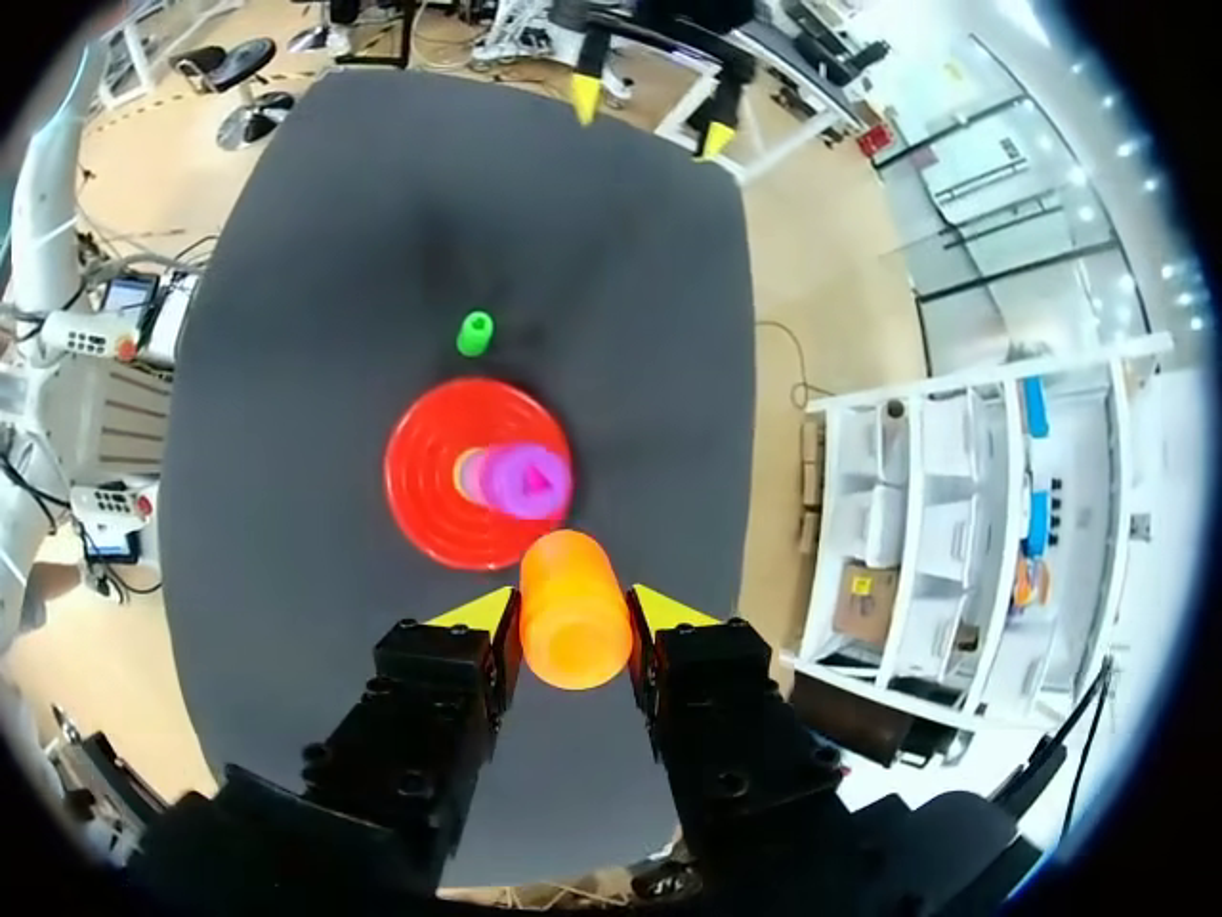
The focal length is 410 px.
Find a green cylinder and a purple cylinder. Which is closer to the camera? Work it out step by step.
Green cylinder: at (478, 329), depth ≈ 32.8 cm
Purple cylinder: at (524, 482), depth ≈ 16.9 cm
Compare the depths: 16.9 < 32.8
Closer: purple cylinder
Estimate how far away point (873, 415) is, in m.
1.268
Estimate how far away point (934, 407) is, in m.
0.985
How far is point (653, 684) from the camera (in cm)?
8.1
